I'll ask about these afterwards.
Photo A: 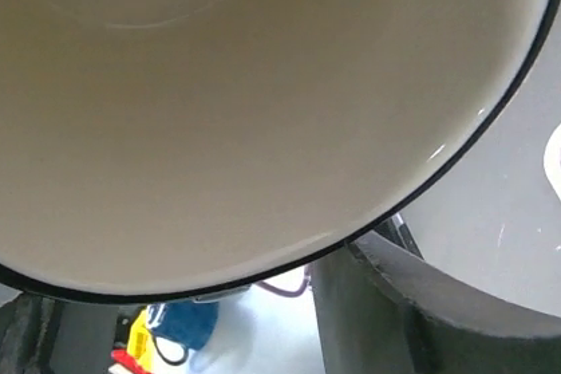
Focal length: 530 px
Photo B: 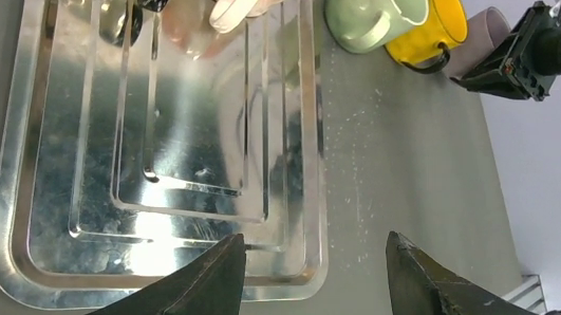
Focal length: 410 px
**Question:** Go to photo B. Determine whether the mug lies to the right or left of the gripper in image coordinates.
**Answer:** right

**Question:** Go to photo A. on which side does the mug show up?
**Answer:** left

